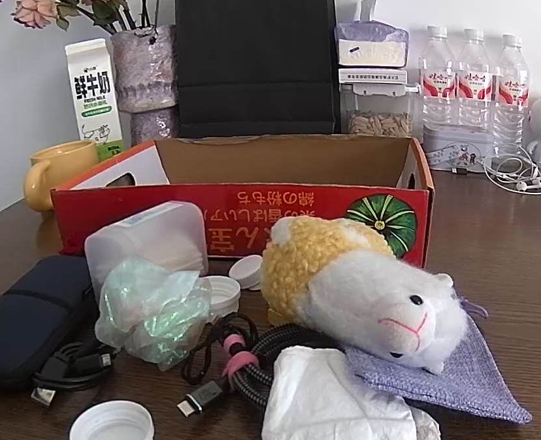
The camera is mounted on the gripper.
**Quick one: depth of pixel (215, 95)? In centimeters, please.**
About 77.0 centimeters from the camera.

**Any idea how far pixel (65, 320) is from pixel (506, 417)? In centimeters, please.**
Just about 26.7 centimeters.

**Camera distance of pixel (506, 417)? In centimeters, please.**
Somewhere near 19.9 centimeters.

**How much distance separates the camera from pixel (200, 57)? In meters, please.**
Roughly 0.757 meters from the viewpoint.

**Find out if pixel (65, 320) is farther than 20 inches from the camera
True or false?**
false

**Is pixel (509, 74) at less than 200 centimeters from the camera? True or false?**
true

